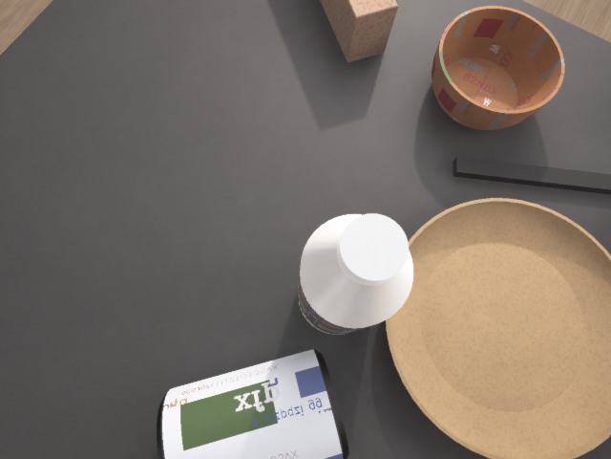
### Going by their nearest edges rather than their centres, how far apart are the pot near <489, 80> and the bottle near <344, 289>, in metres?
0.152 meters

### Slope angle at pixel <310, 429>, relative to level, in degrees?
11 degrees

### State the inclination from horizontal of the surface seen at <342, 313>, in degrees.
62 degrees

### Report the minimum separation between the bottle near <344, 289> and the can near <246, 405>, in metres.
0.015 meters

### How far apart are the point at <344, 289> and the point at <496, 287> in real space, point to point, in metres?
0.200 meters

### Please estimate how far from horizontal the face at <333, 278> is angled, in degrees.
62 degrees

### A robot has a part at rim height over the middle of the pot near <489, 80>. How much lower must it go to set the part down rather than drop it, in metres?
0.048 meters

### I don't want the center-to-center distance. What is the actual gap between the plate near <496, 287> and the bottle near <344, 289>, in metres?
0.005 meters

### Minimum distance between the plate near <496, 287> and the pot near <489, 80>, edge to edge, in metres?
0.064 meters

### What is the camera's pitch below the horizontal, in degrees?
74 degrees

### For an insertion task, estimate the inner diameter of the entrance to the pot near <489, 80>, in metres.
0.100 meters

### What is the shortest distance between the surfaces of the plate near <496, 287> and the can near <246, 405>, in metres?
0.051 meters

